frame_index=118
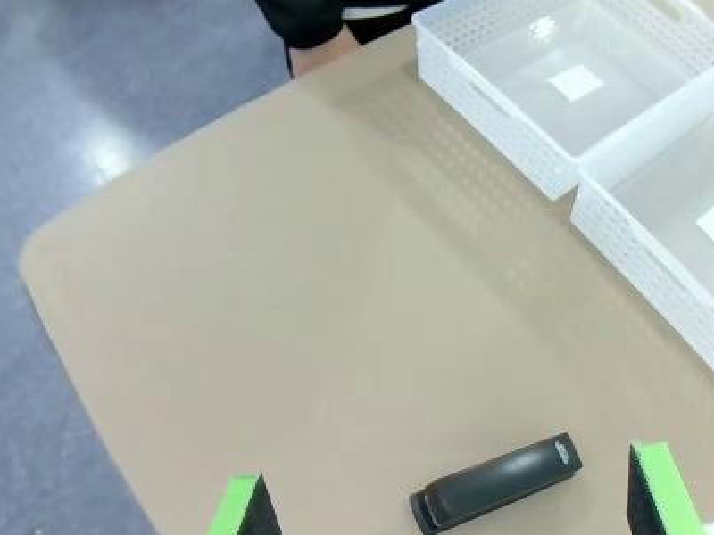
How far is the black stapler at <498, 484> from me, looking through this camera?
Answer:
Estimated at 0.40 m.
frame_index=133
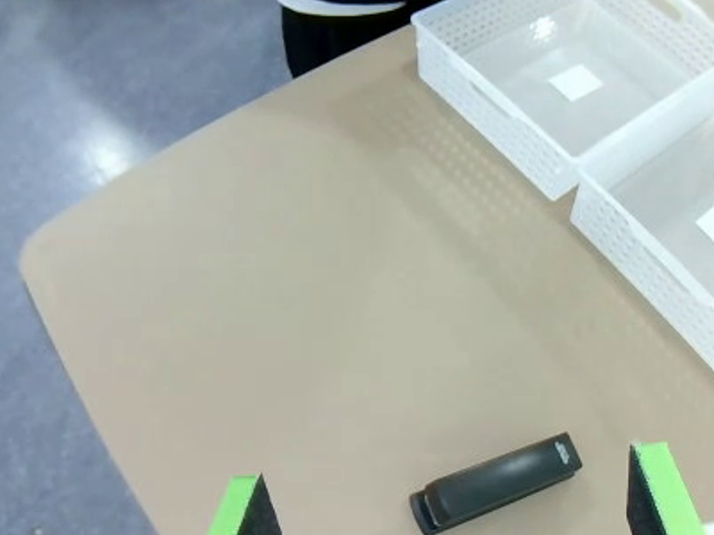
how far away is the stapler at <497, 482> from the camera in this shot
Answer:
I'd say 0.40 m.
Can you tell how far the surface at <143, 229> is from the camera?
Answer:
Estimated at 0.55 m.
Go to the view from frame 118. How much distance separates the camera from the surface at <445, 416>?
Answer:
Roughly 0.47 m.
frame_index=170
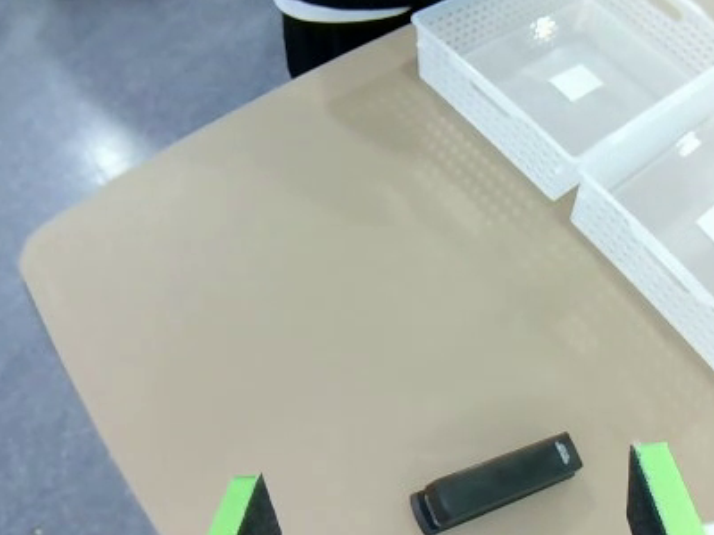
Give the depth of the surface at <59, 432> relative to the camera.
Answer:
Estimated at 1.39 m.
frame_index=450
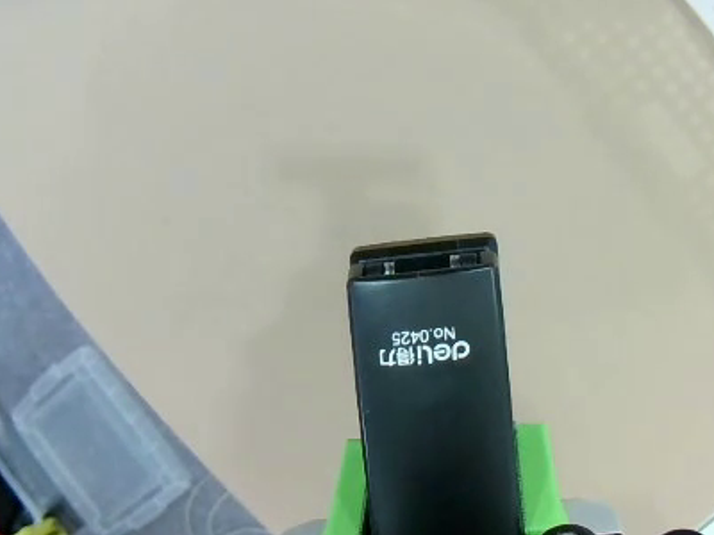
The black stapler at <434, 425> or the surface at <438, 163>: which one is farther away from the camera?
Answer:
The surface at <438, 163> is the farther one.
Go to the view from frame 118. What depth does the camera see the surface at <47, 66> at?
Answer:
Roughly 1.99 m from the viewpoint.
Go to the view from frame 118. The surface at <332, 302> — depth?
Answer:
It's roughly 0.52 m from the lens.
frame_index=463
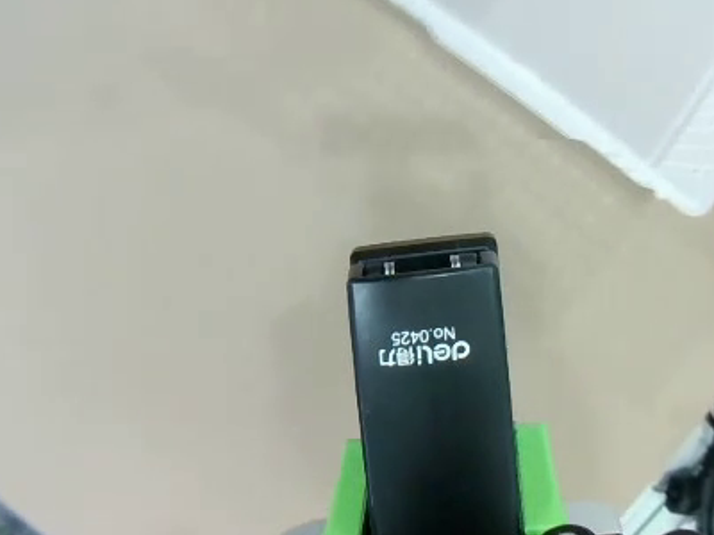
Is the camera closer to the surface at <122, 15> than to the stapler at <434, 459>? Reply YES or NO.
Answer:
NO
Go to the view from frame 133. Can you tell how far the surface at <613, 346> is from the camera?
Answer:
The camera is 0.49 m from the surface at <613, 346>.
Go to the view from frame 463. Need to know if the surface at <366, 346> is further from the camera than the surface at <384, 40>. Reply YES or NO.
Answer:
NO
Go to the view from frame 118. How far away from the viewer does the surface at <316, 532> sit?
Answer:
Maybe 0.43 m.
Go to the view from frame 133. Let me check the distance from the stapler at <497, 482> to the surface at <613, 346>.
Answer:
Around 0.17 m, point to point.
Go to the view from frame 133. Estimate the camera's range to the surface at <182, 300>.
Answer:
Approximately 0.52 m.
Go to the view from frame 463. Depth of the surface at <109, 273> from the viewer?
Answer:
Estimated at 0.37 m.
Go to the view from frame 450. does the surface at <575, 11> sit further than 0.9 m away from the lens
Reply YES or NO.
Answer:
NO
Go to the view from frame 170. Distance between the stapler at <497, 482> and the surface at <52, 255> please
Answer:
It's about 0.42 m.
